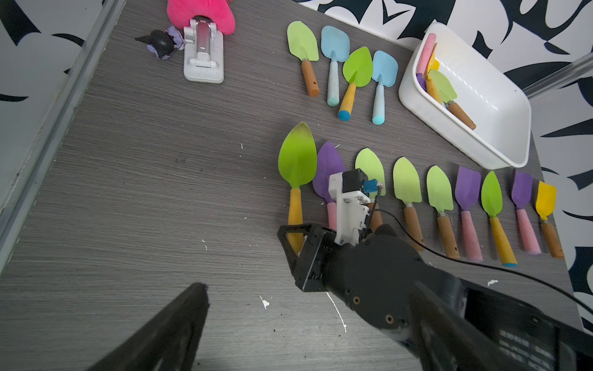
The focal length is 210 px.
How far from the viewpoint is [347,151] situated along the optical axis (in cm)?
43.4

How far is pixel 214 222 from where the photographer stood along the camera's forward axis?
328 millimetres

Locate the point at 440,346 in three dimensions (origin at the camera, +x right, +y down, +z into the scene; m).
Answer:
(0.051, 0.058, 0.076)

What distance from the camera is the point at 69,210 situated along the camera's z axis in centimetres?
28.1

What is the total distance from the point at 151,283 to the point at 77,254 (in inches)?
3.84

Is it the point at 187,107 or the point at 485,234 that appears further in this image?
the point at 485,234

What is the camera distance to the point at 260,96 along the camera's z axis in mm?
408

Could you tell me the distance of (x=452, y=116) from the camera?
44.9cm

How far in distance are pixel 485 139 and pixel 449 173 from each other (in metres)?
0.188

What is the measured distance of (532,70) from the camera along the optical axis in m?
0.661

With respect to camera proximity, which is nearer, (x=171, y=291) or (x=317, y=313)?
(x=171, y=291)

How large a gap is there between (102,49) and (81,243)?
11.50 inches

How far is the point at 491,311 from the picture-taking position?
15.5cm

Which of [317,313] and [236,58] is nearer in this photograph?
[317,313]

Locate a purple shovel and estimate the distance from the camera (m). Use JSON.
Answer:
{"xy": [328, 167], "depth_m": 0.397}

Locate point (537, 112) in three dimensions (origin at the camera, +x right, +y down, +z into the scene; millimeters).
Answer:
(811, -214, 714)

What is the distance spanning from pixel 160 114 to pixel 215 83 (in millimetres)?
106

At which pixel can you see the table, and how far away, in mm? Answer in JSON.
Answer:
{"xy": [145, 193], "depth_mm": 311}

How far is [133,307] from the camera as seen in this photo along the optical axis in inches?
10.81
